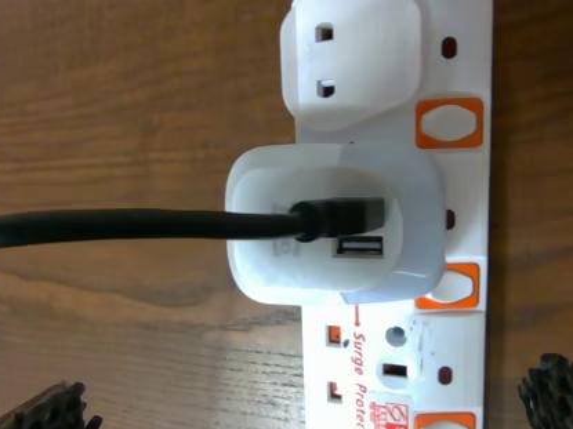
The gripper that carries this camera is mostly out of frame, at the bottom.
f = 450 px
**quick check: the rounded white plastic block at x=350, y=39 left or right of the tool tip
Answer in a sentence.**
The rounded white plastic block at x=350, y=39 is positioned to the gripper's right.

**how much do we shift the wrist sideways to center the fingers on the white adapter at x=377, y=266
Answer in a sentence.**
Measured sideways from the fingers, the position of the white adapter at x=377, y=266 is 2.5 cm right.

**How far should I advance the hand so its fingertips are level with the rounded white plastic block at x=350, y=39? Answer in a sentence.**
The along-axis distance from the fingertips to the rounded white plastic block at x=350, y=39 works out to 9.1 cm.

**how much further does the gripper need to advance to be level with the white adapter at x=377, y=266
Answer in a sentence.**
The along-axis distance from the fingertips to the white adapter at x=377, y=266 works out to 3.9 cm.

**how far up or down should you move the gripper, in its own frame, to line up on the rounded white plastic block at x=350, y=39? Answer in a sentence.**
In gripper coordinates, the vertical correction needed to align with the rounded white plastic block at x=350, y=39 is 7.2 cm up.

